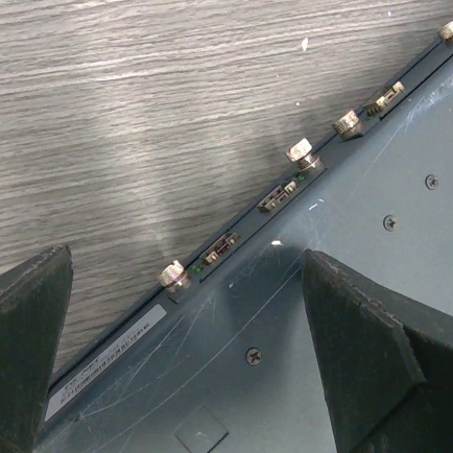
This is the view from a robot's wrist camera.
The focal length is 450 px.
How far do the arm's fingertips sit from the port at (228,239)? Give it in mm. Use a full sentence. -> From the fingertips, the distance to the port at (228,239) comes to 24 mm.
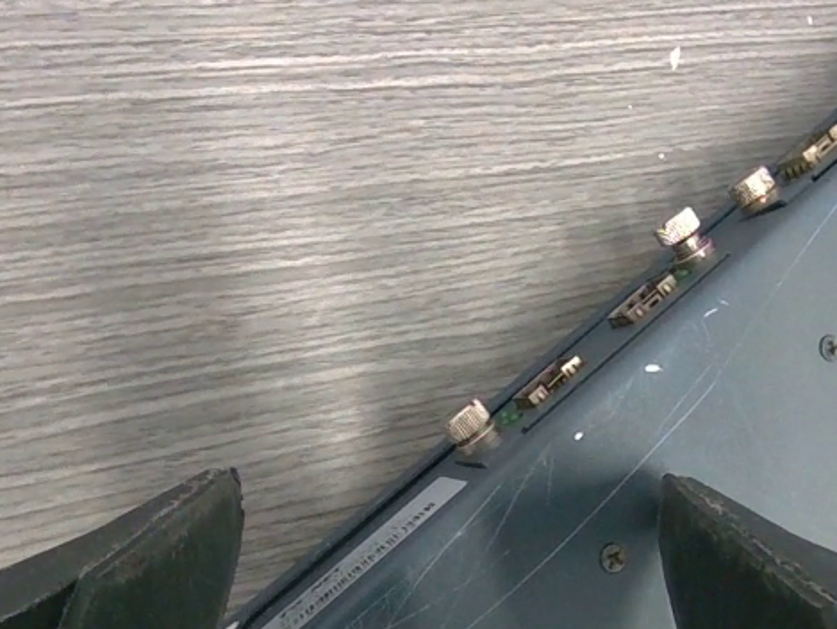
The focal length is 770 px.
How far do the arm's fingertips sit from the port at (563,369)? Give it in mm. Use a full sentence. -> From the fingertips, the distance to the port at (563,369) comes to 37 mm.
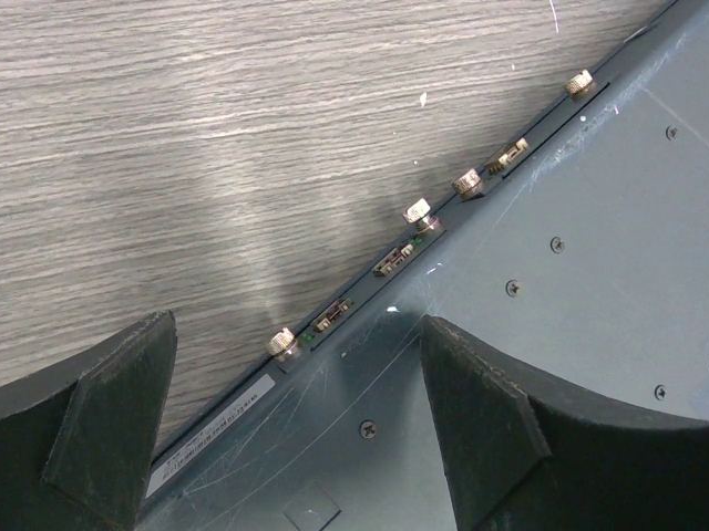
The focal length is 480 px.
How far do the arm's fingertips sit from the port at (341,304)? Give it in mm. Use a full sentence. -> From the fingertips, the distance to the port at (341,304) comes to 26 mm.
